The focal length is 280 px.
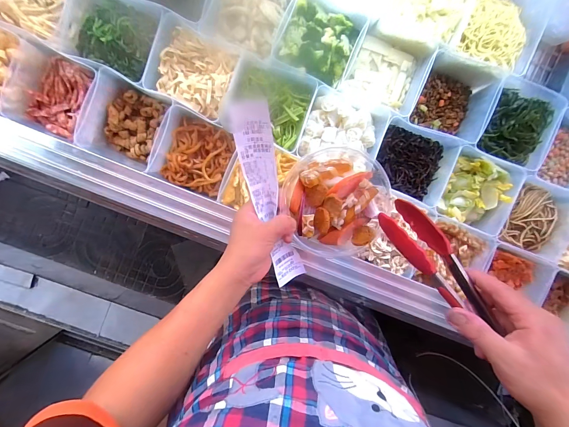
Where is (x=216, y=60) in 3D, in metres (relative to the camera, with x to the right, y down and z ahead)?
(-0.155, -0.348, 0.647)

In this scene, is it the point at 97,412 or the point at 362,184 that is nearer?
the point at 97,412

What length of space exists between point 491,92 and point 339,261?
1.716 ft

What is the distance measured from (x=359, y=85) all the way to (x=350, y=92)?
0.101 ft

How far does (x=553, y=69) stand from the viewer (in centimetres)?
73.3

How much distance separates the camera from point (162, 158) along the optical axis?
0.662m

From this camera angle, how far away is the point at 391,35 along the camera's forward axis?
2.184ft

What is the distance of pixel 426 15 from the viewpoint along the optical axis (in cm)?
63.0

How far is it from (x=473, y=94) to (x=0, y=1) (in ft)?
3.596

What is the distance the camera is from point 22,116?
23.99 inches

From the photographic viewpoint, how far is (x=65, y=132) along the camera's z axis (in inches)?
25.42

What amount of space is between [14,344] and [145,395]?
123.0cm

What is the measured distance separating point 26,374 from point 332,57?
1.581 m

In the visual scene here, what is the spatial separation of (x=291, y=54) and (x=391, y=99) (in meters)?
0.268

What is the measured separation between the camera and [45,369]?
3.752ft

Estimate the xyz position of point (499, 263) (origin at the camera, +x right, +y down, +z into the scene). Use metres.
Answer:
(0.583, 0.134, 0.769)

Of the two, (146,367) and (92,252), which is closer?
(146,367)

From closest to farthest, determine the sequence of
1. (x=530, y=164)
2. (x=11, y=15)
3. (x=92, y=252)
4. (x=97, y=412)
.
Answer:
(x=97, y=412) < (x=11, y=15) < (x=530, y=164) < (x=92, y=252)

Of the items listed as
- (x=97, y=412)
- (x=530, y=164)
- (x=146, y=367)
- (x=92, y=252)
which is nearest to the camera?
(x=97, y=412)

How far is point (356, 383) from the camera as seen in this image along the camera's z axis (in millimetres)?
301

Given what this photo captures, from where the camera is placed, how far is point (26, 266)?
1221 mm

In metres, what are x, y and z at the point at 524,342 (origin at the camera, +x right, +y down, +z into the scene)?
(0.258, 0.139, 0.306)

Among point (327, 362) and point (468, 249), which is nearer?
point (327, 362)
